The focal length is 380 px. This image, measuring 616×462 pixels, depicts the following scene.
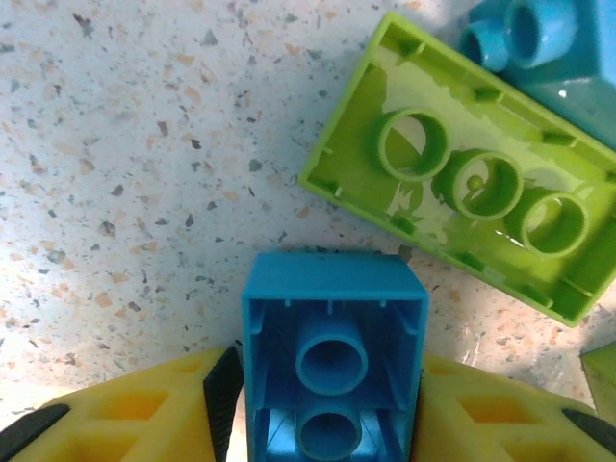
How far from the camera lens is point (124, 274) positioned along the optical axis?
0.086 meters

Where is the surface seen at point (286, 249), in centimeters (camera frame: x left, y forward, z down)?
(0.5, 8.5, 0.4)

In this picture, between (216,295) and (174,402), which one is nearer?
(174,402)

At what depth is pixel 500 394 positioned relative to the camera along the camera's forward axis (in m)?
0.068

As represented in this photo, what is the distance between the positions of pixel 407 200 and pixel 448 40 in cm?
3.2

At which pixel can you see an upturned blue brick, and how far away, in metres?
(332, 356), 0.077 metres

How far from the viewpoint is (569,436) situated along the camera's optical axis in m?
0.054

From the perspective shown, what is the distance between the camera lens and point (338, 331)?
69mm

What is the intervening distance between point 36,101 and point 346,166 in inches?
2.51

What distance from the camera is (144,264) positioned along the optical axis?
0.279 ft

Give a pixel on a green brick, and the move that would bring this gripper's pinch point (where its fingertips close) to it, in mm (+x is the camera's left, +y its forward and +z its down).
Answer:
(472,168), offset (-31, -19, -46)

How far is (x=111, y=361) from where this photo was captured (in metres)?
0.092

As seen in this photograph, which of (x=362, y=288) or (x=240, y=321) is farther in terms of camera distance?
(x=240, y=321)

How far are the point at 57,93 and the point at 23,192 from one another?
23mm

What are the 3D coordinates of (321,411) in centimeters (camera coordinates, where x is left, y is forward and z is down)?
(-0.3, 7.3, 3.5)

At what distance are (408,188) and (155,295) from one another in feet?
0.203

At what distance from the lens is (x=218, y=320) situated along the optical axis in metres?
0.090

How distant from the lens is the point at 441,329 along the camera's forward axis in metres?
0.091

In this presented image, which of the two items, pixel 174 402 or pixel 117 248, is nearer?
pixel 174 402
